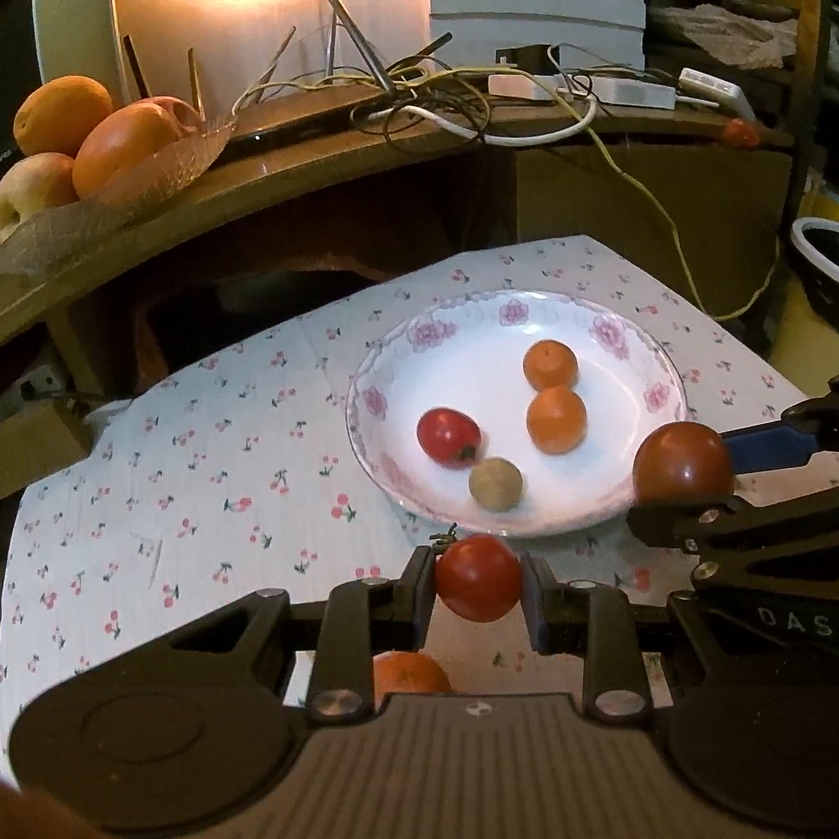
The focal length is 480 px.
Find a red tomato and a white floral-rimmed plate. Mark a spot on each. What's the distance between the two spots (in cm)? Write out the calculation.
Red tomato: at (479, 584), depth ≈ 13.5 cm
White floral-rimmed plate: at (457, 356), depth ≈ 29.6 cm
Difference in the image plane ≈ 9.7 cm
Depth difference = 29.6 - 13.5 = 16.1 cm
Straight-line distance = √(difference in the image plane² + depth difference²) = √(9.7² + 16.1²) = 18.8 cm
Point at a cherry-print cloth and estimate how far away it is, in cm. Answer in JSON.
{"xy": [228, 485], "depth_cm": 25.5}
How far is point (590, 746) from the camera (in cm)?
5.1
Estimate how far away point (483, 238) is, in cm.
44.6
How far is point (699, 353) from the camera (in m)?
0.30
